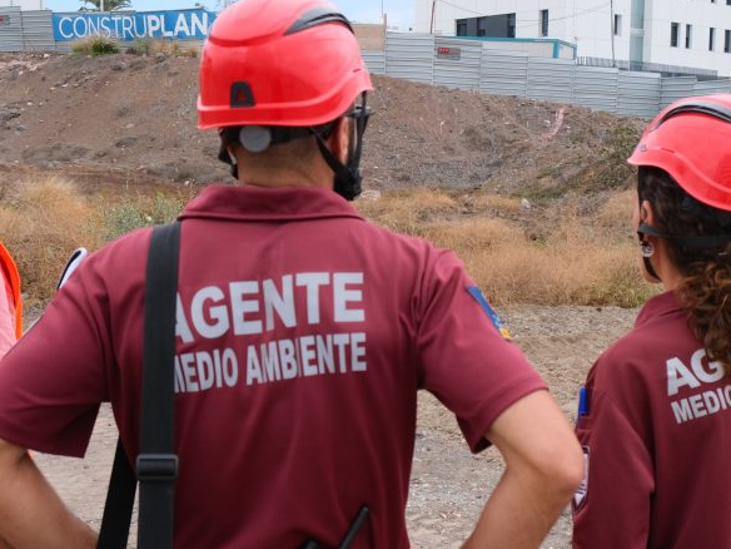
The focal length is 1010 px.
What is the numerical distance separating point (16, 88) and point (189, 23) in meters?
6.78

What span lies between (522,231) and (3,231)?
820cm

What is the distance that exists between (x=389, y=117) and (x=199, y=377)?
3198 centimetres

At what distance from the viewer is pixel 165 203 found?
15275mm

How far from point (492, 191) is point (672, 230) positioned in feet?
81.5

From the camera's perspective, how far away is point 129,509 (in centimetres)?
178

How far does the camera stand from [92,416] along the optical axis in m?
1.83

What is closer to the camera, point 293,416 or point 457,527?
point 293,416

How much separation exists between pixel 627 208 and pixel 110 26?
86.6 ft

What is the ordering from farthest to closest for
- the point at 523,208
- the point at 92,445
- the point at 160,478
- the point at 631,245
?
the point at 523,208 → the point at 631,245 → the point at 92,445 → the point at 160,478

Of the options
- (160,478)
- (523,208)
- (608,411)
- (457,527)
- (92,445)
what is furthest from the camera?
(523,208)

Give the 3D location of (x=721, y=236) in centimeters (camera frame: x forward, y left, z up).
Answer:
(226, -80, 9)

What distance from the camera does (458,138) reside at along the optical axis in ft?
108

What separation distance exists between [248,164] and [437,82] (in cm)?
3750

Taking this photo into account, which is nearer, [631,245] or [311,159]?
[311,159]

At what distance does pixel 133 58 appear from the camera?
36.2 m

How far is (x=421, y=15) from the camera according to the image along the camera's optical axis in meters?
60.8

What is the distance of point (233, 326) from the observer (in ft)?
5.48

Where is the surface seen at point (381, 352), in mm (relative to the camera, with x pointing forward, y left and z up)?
(1680, -26, -129)

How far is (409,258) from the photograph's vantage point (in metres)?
1.70

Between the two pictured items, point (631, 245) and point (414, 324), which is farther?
point (631, 245)

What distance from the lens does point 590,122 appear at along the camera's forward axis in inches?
1375

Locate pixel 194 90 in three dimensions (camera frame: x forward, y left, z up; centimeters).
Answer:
(3339, 562, 604)
